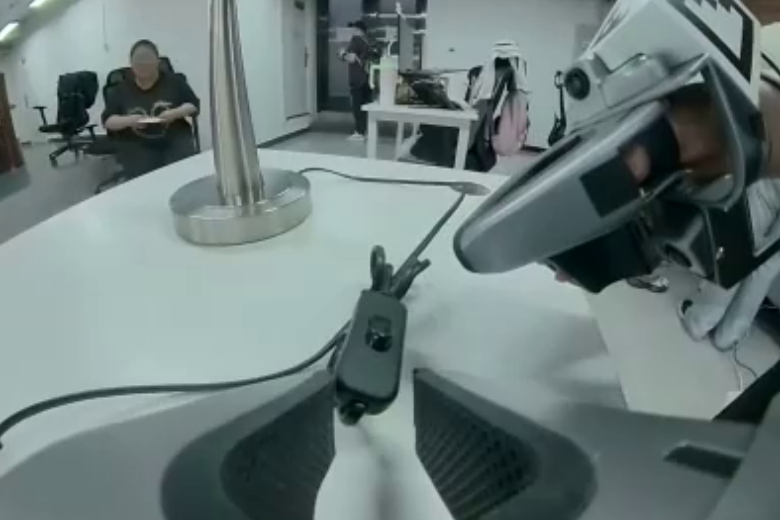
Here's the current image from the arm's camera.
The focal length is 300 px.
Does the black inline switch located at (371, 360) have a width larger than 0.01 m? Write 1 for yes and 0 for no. 1
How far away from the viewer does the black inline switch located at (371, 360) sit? Somewhere near 115 mm.
